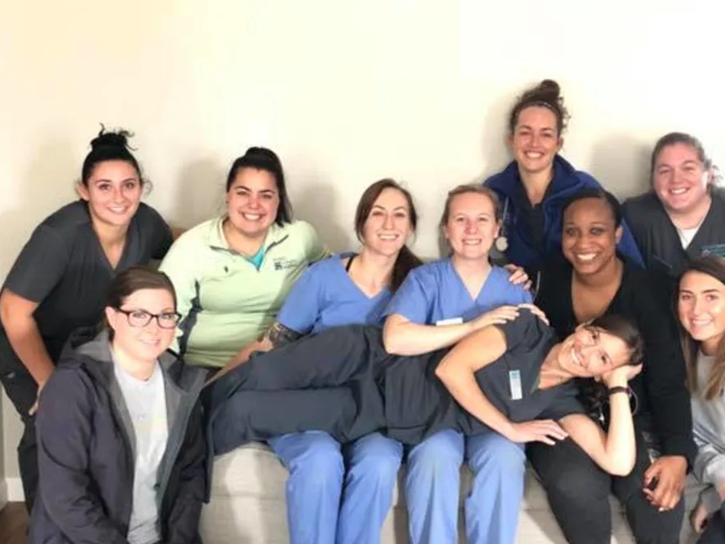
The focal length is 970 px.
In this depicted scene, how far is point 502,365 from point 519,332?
0.33 feet

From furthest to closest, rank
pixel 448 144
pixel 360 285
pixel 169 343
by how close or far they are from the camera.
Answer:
pixel 448 144 > pixel 360 285 > pixel 169 343

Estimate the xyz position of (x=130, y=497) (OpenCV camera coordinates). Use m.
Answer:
(-0.53, 0.51, 2.21)

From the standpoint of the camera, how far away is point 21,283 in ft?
8.80

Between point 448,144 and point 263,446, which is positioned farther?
point 448,144

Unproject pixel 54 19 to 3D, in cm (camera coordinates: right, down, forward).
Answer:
(-99, -81, 313)

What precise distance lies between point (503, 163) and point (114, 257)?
1.31 m

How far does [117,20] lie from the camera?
3.15 m

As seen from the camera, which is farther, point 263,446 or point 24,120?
point 24,120

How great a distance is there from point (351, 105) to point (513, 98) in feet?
1.76

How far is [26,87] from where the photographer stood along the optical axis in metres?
3.15

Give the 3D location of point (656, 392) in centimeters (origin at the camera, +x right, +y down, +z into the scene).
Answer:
(78, 32, 257)

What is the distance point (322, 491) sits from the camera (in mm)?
2376

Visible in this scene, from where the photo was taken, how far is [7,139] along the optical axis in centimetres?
316

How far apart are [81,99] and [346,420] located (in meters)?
1.44

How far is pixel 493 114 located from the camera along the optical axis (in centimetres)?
320

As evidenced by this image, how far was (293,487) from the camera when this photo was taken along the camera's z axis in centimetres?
240

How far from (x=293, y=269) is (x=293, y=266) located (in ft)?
0.03

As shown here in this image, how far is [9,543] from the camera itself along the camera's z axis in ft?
9.77

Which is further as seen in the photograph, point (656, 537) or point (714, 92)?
point (714, 92)

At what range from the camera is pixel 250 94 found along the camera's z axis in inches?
126

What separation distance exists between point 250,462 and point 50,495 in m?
0.62

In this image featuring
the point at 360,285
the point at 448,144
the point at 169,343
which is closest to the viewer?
the point at 169,343
